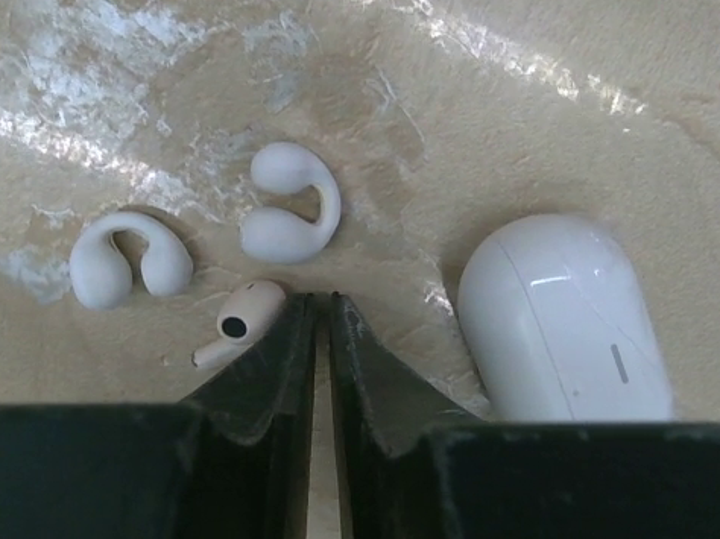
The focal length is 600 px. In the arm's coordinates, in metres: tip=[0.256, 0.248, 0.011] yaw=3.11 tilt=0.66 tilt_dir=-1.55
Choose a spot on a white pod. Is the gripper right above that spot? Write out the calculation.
White pod: pixel (248, 313)
Where the gripper would land: (321, 304)
Offset right in the image ≈ -0.017 m
Offset up in the image ≈ 0.001 m
Image right, in the arm's axes = (cos(yaw), sin(yaw)) = (cos(3.11), sin(3.11)) = (-1.000, 0.032)
Image up, in the arm's axes = (-sin(yaw), cos(yaw)) = (-0.032, -1.000)
Move = offset right * image right + offset up * image up = -0.017 * (-1.000, 0.032) + 0.001 * (-0.032, -1.000) = (0.017, -0.002) m
Target = tip + move = (0.256, 0.248) + (0.017, -0.002) = (0.273, 0.246) m
Length of the move = sqrt(0.017^2 + (-0.002)^2) = 0.017 m
Lined up (within 0.02 m)? 0.017 < 0.02, so yes
